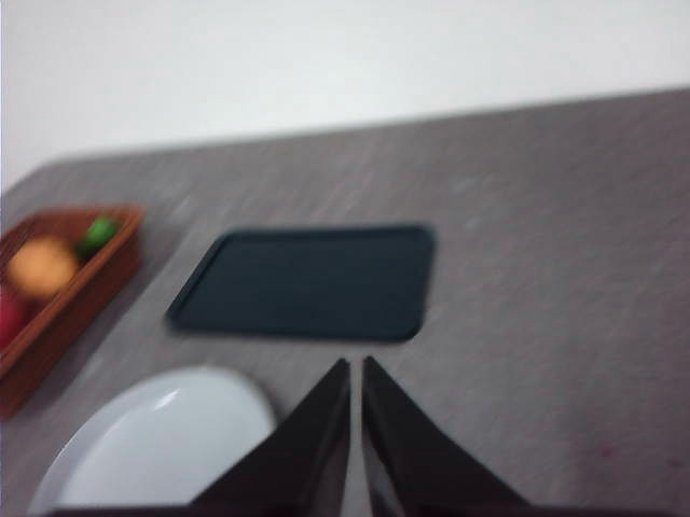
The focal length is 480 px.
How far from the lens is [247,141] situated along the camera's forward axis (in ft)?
2.69

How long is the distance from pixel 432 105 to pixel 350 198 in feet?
0.75

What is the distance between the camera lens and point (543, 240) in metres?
0.48

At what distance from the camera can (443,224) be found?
531mm

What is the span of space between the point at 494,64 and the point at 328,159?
26.4 cm

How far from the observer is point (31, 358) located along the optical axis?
0.46m

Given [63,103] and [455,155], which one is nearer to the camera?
[455,155]

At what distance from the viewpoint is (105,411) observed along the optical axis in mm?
414

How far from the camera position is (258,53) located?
2.403 ft

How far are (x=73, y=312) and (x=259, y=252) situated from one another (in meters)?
0.20

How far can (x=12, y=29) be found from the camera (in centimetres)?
79.1

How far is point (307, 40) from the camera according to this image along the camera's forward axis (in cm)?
70.5

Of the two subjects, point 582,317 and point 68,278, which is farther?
point 68,278

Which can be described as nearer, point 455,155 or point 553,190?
point 553,190

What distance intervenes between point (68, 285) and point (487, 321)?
407mm

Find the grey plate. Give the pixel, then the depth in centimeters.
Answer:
[163, 442], 39.3 centimeters

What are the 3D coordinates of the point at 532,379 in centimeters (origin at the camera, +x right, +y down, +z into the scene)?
(13.4, 9.2, 36.6)

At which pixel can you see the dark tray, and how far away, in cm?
(307,282), 50.2 cm

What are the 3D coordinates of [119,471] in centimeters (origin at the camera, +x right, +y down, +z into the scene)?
(-18.3, 16.8, 38.2)
